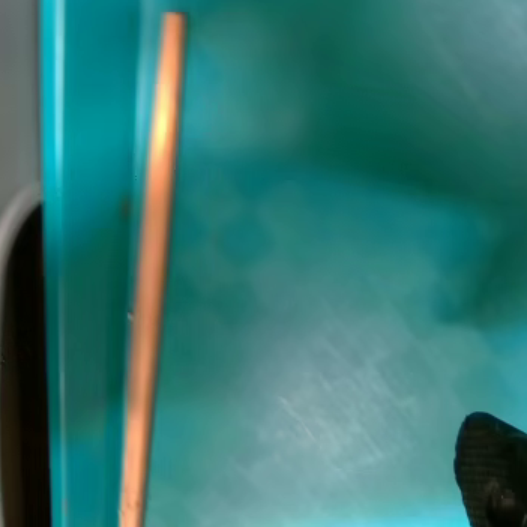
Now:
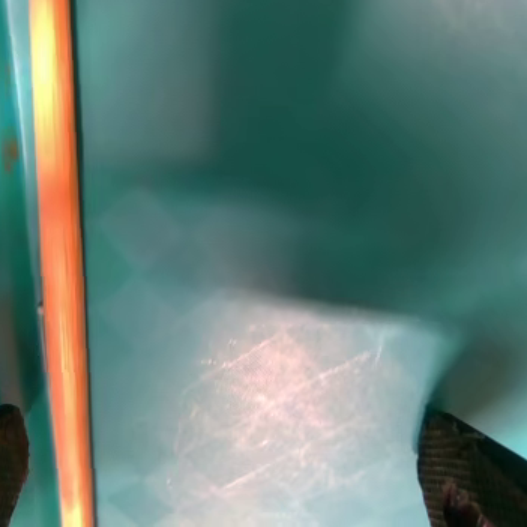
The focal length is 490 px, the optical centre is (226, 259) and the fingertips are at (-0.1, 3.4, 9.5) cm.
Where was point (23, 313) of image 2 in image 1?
[116, 322]
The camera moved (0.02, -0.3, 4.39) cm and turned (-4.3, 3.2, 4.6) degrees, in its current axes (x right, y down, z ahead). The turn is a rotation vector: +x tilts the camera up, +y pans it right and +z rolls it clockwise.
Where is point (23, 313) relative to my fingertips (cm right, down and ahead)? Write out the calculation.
Match in image 1: (116, 322)
Lens distortion: small
Corrected for the turn = (116, 322) rotated by (4.3, -3.2, -4.6) degrees = (92, 295)
Shift in x = 92 - 23 = 69 px
Pixels from centre = 92 - 226 = -134 px
Depth = (focal length * move right - pixels from centre * move ahead) / shift = (490 * 0.02 - (-134) * 4.39) / 69 = (9.8 - (-588.26)) / 69 = 598.06 / 69 = 8.7 cm
Right of the camera = (x - centre x) * depth / focal length = (23 - 226) * 8.7 / 490 = -3.6 cm
Down from the camera = (y - centre y) * depth / focal length = (313 - 259) * 8.7 / 490 = 1.0 cm
From the fingertips = (right, down, depth) - fingertips = (-3.6, 1.0, 8.7) - (-0.1, 3.4, 9.5) = (-3.5, -2.4, -0.8) cm
Would closing now pinch that exact spot? no
